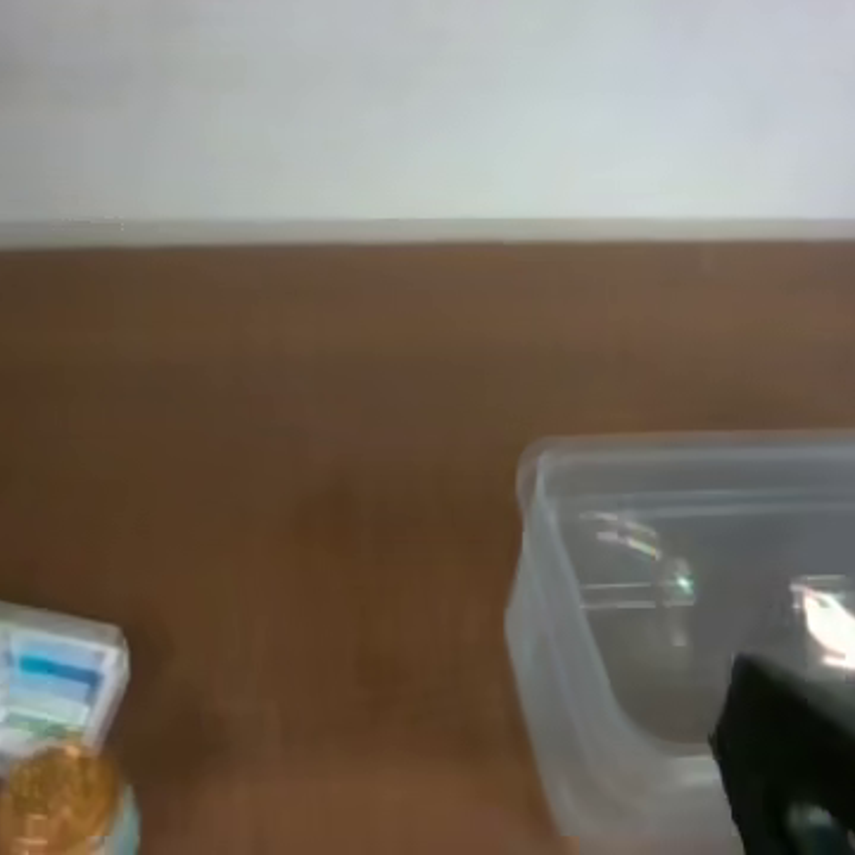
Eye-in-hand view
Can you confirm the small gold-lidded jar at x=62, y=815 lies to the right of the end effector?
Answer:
no
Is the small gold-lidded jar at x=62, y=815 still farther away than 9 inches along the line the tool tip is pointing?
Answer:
no
